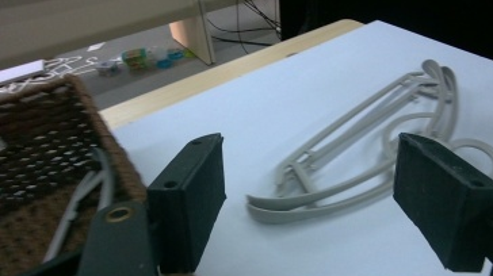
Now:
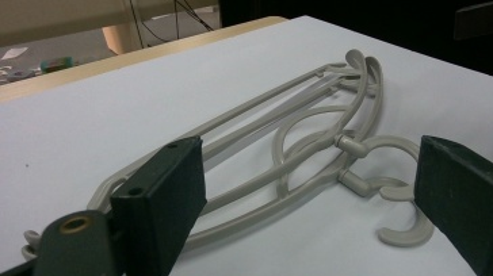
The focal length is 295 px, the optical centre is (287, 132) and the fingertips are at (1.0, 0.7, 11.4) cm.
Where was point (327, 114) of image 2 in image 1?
[417, 119]
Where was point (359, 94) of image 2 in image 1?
[440, 101]
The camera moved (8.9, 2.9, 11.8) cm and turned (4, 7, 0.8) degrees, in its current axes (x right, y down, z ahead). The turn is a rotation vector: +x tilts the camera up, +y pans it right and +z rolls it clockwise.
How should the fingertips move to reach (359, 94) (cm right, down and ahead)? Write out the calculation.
Same point in image 1: (440, 101)
Lens distortion: small
Corrected for the turn = (440, 101) rotated by (-4, -7, -0.8) degrees = (396, 121)
Parallax in x = 396 - 359 = 37 px
Pixels from centre = 396 - 287 = 109 px
Depth = (focal length * move right - pixels from centre * move ahead) / parallax = (295 * 8.9 - 109 * 11.8) / 37 = (2625.5 - 1286.2) / 37 = 1339.3 / 37 = 36.2 cm
Right of the camera ~ 8.9 cm
Down from the camera ~ -4.8 cm
From the fingertips = (right, down, depth) - fingertips = (8.9, -4.8, 36.2) - (1.0, 0.7, 11.4) = (7.9, -5.5, 24.8) cm
Between the fingers? no
